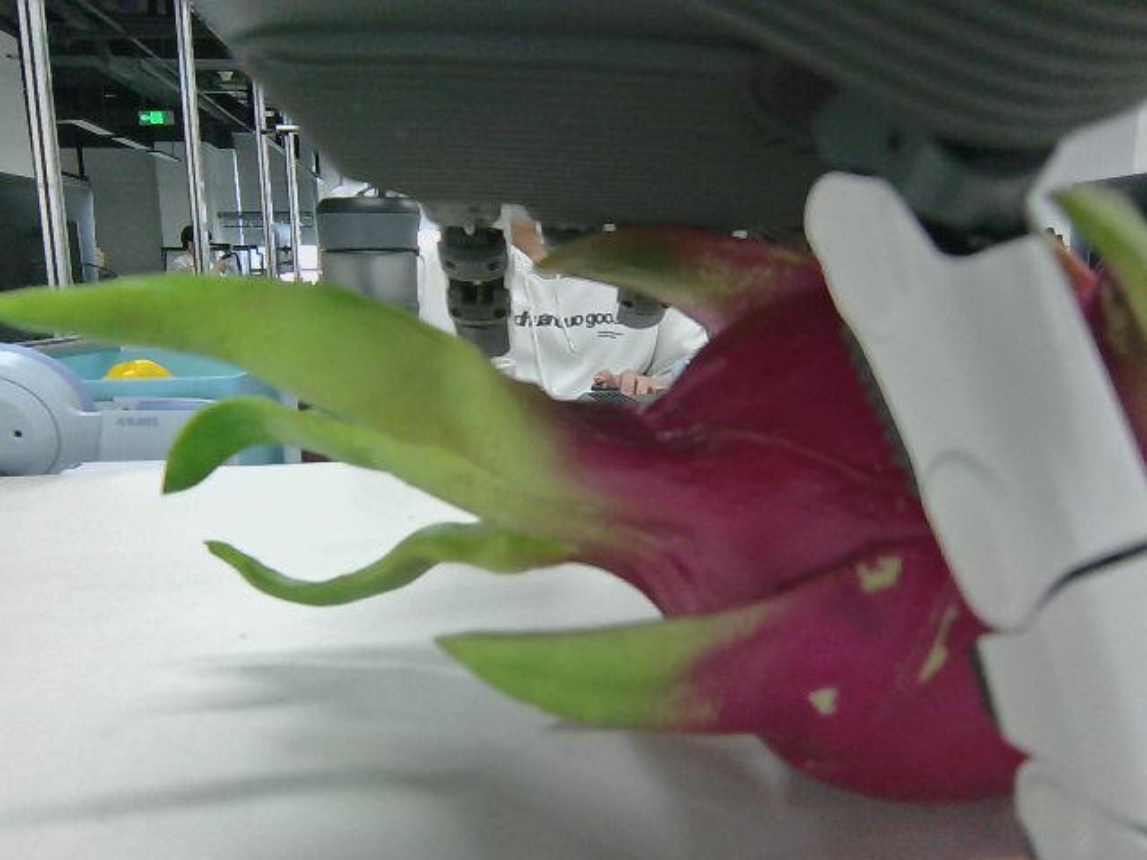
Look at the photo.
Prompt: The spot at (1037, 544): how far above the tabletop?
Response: ~7.8 centimeters

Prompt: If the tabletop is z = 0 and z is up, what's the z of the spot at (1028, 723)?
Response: ~6.0 centimeters

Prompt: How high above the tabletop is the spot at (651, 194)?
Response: ~10.9 centimeters

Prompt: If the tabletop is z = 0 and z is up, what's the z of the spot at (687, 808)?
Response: ~0.0 centimeters

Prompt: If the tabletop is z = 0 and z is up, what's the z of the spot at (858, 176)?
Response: ~10.9 centimeters

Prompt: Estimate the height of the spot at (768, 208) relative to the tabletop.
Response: ~10.8 centimeters

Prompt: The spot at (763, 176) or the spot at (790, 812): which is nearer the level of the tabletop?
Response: the spot at (790, 812)

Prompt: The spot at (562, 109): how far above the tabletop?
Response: ~11.6 centimeters

